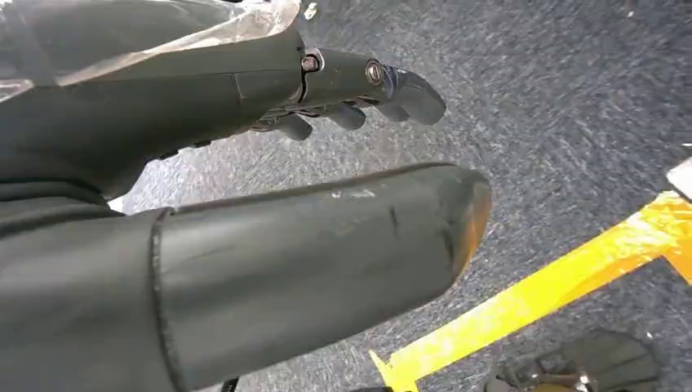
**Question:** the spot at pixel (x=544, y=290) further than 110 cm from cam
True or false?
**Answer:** false

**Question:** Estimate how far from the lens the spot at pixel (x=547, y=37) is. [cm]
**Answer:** 64.0 cm

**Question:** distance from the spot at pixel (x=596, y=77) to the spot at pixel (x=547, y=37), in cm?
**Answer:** 12.1 cm

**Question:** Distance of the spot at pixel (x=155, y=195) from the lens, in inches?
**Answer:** 55.9 in

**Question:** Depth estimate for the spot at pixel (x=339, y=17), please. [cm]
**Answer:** 98.1 cm

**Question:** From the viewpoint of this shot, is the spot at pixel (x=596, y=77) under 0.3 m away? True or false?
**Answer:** false

